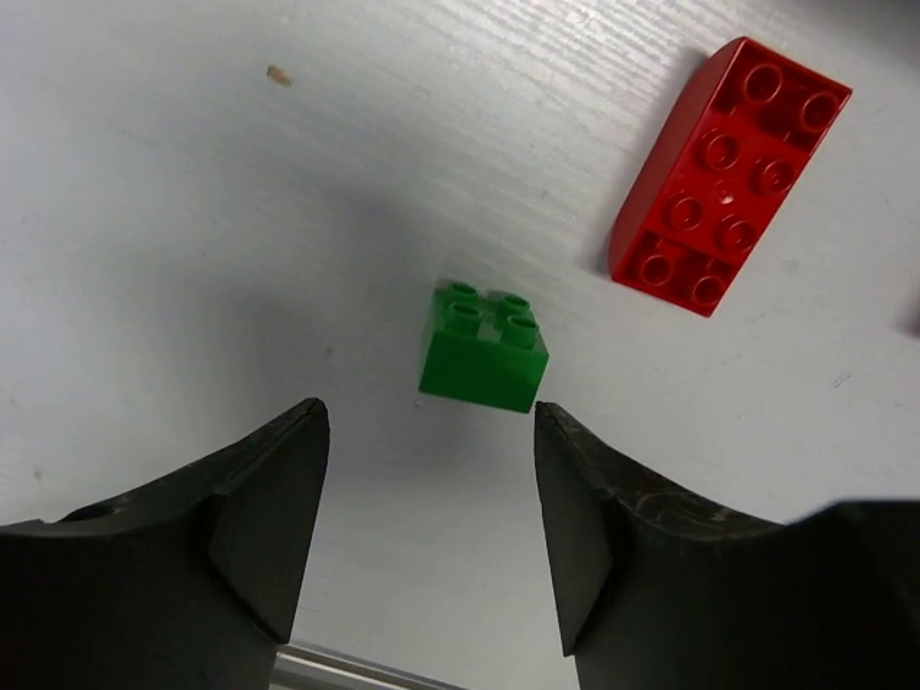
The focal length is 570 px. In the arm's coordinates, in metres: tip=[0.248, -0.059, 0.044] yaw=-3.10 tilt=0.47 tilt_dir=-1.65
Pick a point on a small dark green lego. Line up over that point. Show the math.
Small dark green lego: pixel (486, 345)
Where the gripper would land: (428, 404)
Gap right in the image ≈ 0.015 m
Gap up in the image ≈ 0.017 m
Image right, in the arm's axes = (cos(yaw), sin(yaw)) = (cos(-3.10), sin(-3.10)) = (-0.999, -0.042)
Image up, in the arm's axes = (-sin(yaw), cos(yaw)) = (0.042, -0.999)
Move = gap right × image right + gap up × image up = 0.015 × (-0.999, -0.042) + 0.017 × (0.042, -0.999) = (-0.014, -0.018) m
New position = tip + move = (0.248, -0.059) + (-0.014, -0.018) = (0.234, -0.077) m
Distance to move = √((-0.014)² + (-0.018)²) = 0.023 m
Lined up before moving (within 0.02 m)? 0.023 ≥ 0.02, so no
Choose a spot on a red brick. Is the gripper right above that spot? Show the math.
Red brick: pixel (728, 174)
Where the gripper would land: (428, 404)
Gap right in the image ≈ 0.076 m
Gap up in the image ≈ 0.059 m
Image right, in the arm's axes = (cos(yaw), sin(yaw)) = (cos(-3.10), sin(-3.10)) = (-0.999, -0.042)
Image up, in the arm's axes = (-sin(yaw), cos(yaw)) = (0.042, -0.999)
Move = gap right × image right + gap up × image up = 0.076 × (-0.999, -0.042) + 0.059 × (0.042, -0.999) = (-0.073, -0.062) m
New position = tip + move = (0.248, -0.059) + (-0.073, -0.062) = (0.175, -0.121) m
Distance to move = √((-0.073)² + (-0.062)²) = 0.096 m
Lined up (within 0.02 m)? 0.096 ≥ 0.02, so no
